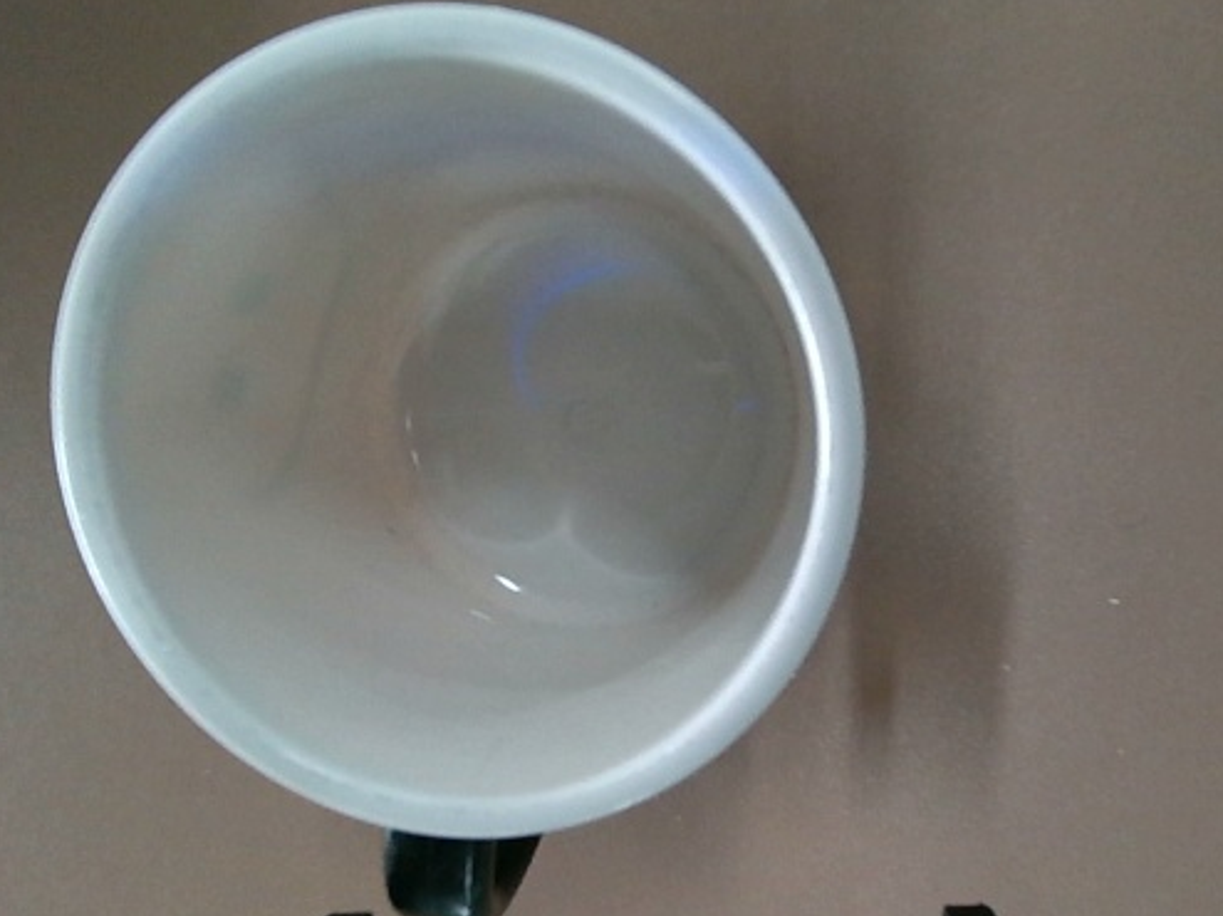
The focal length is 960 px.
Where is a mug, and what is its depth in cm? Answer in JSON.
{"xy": [459, 409], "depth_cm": 19.1}
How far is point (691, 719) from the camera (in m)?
0.119
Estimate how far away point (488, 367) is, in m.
0.189
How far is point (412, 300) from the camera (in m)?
0.181
